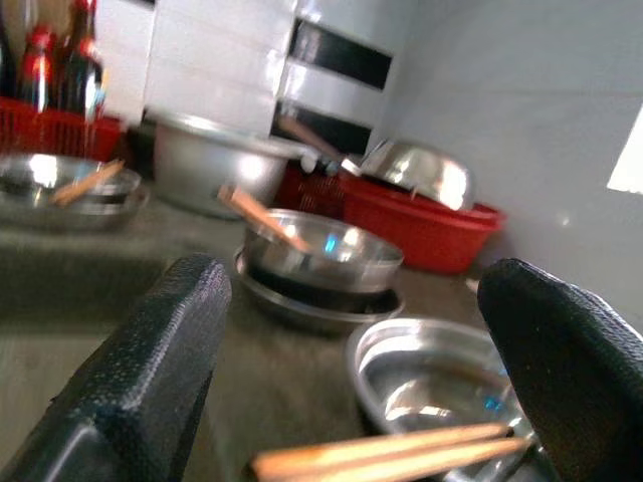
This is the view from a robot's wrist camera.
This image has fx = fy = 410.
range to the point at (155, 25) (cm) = 77
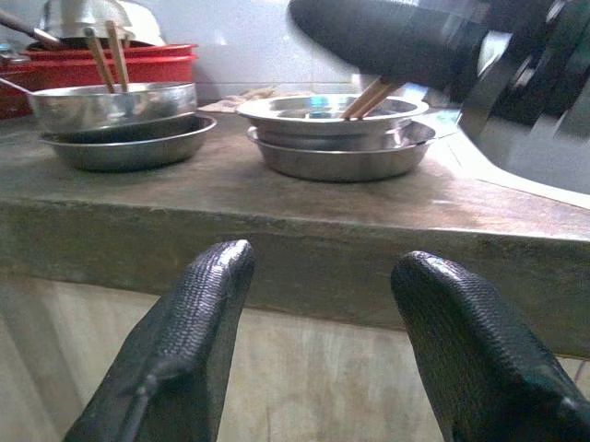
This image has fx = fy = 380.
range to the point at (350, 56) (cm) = 20
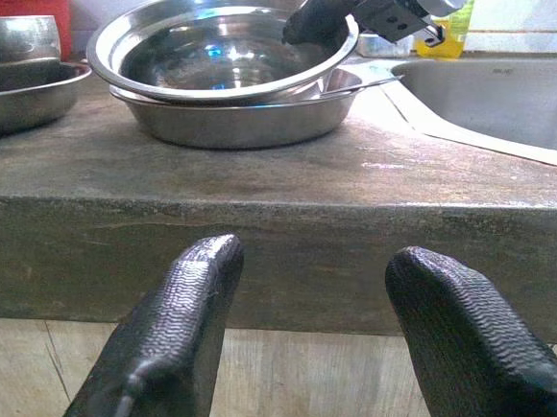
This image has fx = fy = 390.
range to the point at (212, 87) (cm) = 29
